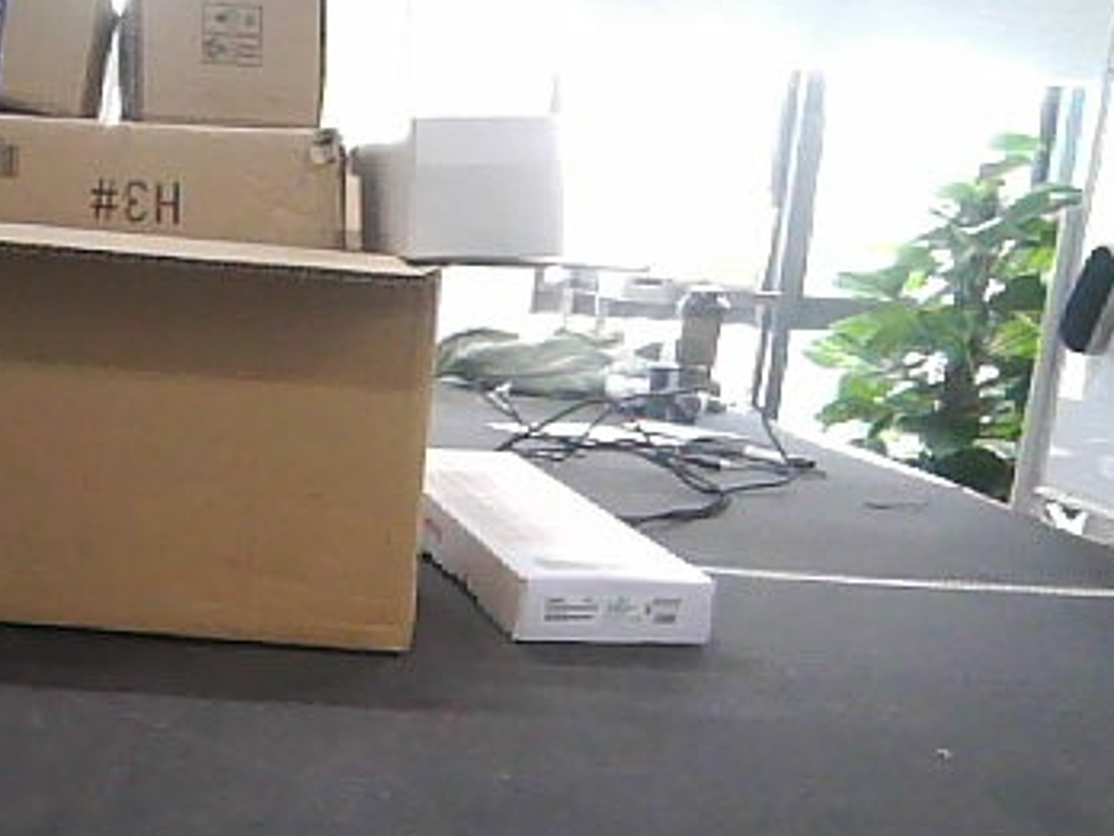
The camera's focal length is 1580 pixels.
[request] To describe the large cardboard box at (1, 421) compared to the white box at (472, 180) in real life, which word is accurate, bigger or smaller?
[reply] bigger
[request] With columns numbered from the left edge, is the column shift that would bring the large cardboard box at (1, 421) to the centre negative or positive?
[reply] positive
[request] If someone subtracted the length of the large cardboard box at (1, 421) from the length of the white box at (472, 180) and got a positive number, did they make an error?
[reply] yes
